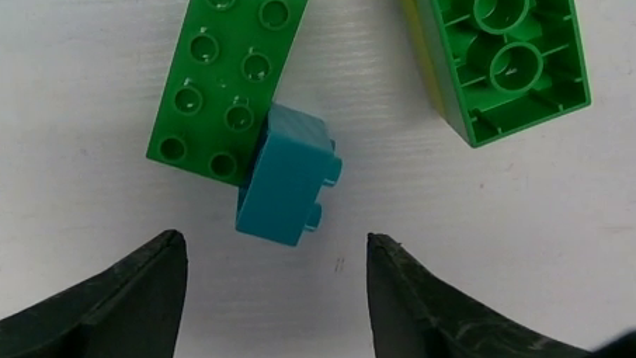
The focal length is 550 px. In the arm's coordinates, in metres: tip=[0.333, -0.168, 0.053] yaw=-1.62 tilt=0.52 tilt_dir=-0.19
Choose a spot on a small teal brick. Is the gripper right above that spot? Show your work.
Small teal brick: at (287, 176)
Going straight down, the gripper lands at: (273, 228)
Offset right in the image ≈ 0.003 m
Offset up in the image ≈ 0.016 m
Image right, in the arm's axes = (cos(yaw), sin(yaw)) = (cos(-1.62), sin(-1.62)) = (-0.049, -0.999)
Image up, in the arm's axes = (-sin(yaw), cos(yaw)) = (0.999, -0.049)
Move = offset right × image right + offset up × image up = 0.003 × (-0.049, -0.999) + 0.016 × (0.999, -0.049) = (0.016, -0.004) m
Target = tip + move = (0.333, -0.168) + (0.016, -0.004) = (0.349, -0.172) m
Distance to move = √(0.016² + (-0.004)²) = 0.016 m
Lined up (within 0.02 m)? 0.016 < 0.02, so yes
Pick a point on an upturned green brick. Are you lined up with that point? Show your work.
Upturned green brick: at (504, 24)
Going straight down, the gripper lands at: (273, 228)
Offset right in the image ≈ 0.055 m
Offset up in the image ≈ 0.057 m
Image right, in the arm's axes = (cos(yaw), sin(yaw)) = (cos(-1.62), sin(-1.62)) = (-0.049, -0.999)
Image up, in the arm's axes = (-sin(yaw), cos(yaw)) = (0.999, -0.049)
Move = offset right × image right + offset up × image up = 0.055 × (-0.049, -0.999) + 0.057 × (0.999, -0.049) = (0.054, -0.058) m
Target = tip + move = (0.333, -0.168) + (0.054, -0.058) = (0.387, -0.226) m
Distance to move = √(0.054² + (-0.058)²) = 0.079 m
Lined up (within 0.02 m)? 0.079 ≥ 0.02, so no
